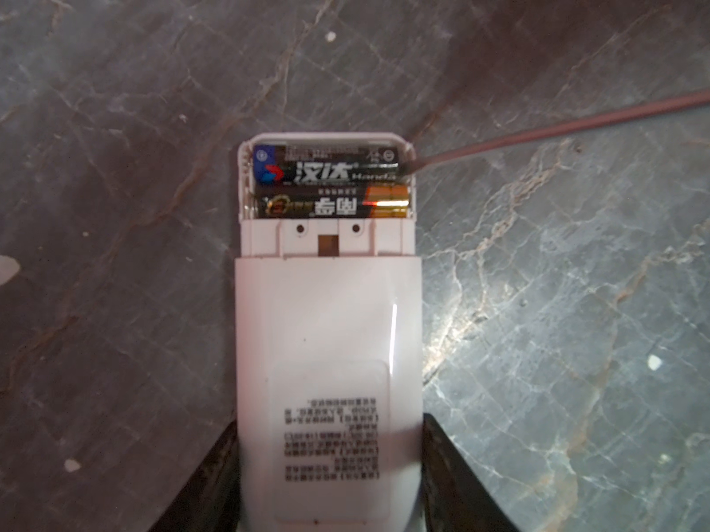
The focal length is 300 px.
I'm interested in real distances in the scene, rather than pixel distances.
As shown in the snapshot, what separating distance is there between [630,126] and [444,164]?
0.064 meters

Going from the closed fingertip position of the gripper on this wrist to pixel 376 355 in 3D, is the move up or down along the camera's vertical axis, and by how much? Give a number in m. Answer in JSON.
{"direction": "up", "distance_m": 0.028}

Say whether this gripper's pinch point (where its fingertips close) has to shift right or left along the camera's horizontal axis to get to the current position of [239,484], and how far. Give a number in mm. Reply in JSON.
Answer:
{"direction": "left", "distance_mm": 23}

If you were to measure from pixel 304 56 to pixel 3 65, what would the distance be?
9.6 cm

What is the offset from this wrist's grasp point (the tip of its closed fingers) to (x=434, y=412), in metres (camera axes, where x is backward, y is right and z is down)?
(-0.009, 0.035, -0.005)

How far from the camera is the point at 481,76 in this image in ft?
0.335

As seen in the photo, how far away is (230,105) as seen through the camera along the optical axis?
93 mm

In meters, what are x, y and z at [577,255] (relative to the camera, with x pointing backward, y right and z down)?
(-0.107, 0.074, -0.004)

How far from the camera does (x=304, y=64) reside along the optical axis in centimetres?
9.6

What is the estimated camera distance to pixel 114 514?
91mm

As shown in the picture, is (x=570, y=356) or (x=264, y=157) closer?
(x=264, y=157)

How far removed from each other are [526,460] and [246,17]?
0.165 metres

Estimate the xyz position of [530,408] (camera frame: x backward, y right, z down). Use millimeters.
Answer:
(-106, 58, 45)

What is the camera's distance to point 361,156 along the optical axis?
0.286 ft

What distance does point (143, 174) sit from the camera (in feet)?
0.297

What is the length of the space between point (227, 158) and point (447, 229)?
7.5 cm

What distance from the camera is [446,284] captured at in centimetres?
10.2

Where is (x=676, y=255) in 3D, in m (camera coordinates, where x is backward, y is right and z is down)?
(-0.111, 0.107, -0.004)

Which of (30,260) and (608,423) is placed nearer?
(30,260)

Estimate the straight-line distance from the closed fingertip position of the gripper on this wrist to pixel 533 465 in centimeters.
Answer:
7.1

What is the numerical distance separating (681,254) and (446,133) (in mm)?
88

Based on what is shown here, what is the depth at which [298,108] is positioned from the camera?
9.6 cm

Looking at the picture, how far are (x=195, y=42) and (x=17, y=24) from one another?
0.184ft

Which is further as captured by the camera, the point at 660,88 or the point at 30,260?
the point at 660,88

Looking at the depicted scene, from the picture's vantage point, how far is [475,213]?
0.103 m
